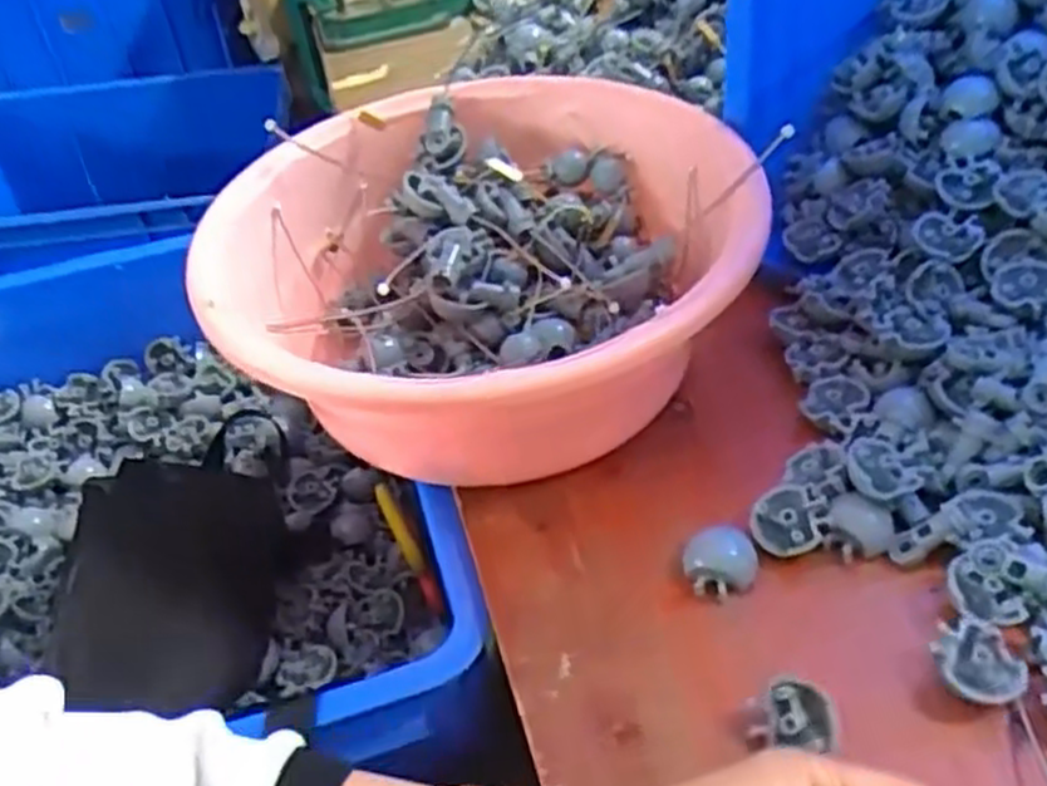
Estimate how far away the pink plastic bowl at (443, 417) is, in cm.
58.5
